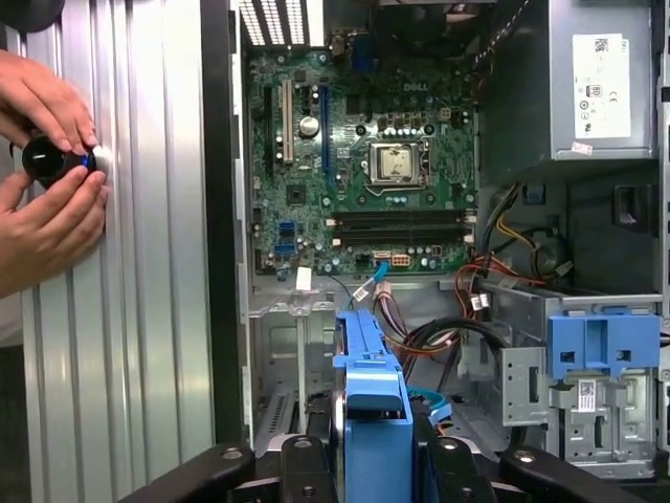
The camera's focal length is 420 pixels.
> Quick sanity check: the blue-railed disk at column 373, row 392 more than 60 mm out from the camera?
yes
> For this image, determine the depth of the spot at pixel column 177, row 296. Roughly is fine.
468 mm.
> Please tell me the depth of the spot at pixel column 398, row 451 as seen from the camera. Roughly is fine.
It's roughly 122 mm from the lens.
